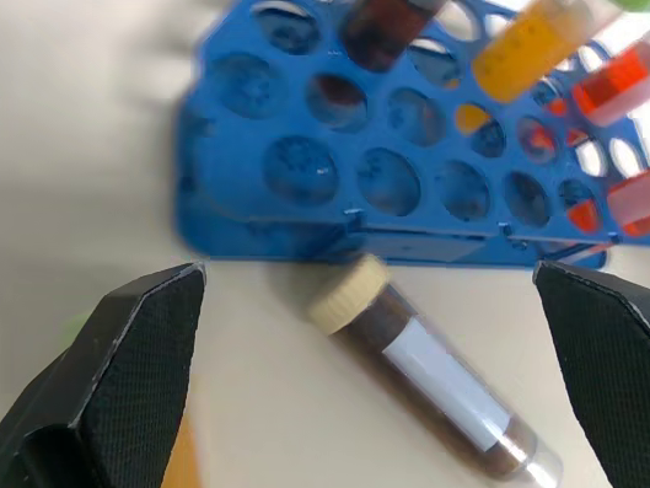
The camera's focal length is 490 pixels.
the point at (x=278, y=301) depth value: 8 in
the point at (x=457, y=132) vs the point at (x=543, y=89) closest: the point at (x=457, y=132)
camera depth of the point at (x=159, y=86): 8 in
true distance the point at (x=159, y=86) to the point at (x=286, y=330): 5 in
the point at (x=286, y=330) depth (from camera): 8 in
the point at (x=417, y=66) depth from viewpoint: 9 in
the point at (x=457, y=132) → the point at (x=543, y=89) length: 3 in
